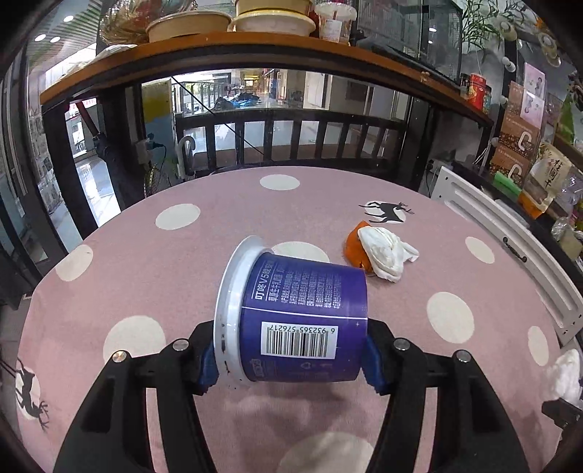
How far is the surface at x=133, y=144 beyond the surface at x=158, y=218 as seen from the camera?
It's 30.6 cm deeper.

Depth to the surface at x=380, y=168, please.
130.0 cm or so.

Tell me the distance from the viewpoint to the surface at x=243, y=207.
Maybe 31.8 cm.

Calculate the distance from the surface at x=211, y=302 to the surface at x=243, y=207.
That's roughly 16.4 cm.

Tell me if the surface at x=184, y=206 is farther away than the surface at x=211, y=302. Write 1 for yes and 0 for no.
1

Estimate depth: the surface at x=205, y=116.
It's roughly 79.6 cm from the lens.

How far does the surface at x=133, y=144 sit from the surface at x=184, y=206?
I get 57.8 cm.

